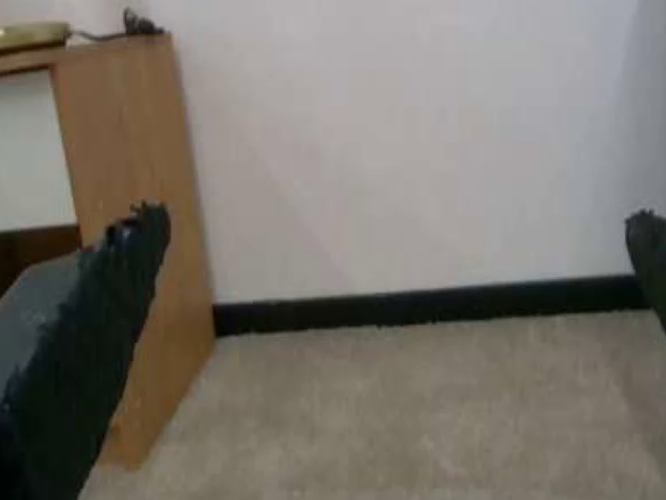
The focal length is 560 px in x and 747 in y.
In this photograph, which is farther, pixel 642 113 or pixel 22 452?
pixel 642 113

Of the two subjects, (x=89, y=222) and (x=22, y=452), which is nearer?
(x=22, y=452)

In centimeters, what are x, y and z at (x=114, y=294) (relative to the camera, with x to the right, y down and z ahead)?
(-3.9, 0.6, 10.0)

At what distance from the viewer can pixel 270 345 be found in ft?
3.374

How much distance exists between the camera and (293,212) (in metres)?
1.017

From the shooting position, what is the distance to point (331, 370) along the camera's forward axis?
93.5 cm

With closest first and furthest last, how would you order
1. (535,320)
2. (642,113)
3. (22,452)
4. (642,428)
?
(22,452)
(642,428)
(642,113)
(535,320)

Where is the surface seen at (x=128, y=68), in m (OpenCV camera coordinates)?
(-0.304, -0.203, 0.826)

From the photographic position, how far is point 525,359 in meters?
0.878

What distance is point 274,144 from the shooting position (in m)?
0.993

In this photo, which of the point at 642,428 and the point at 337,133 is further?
the point at 337,133

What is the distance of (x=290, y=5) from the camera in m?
0.932

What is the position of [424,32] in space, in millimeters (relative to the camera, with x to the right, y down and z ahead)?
(151, -270, 903)

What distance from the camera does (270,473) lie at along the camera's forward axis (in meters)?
0.753

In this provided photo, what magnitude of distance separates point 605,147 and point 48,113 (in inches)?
32.44

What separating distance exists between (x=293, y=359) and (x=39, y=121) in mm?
490

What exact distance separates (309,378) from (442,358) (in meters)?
0.221

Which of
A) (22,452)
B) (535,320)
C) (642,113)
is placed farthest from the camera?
(535,320)

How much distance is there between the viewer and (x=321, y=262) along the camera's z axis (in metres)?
1.029

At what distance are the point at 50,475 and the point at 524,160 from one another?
3.042ft

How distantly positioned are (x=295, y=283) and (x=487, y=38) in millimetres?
472

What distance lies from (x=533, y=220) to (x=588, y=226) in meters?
0.091

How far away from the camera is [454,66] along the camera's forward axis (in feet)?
2.976
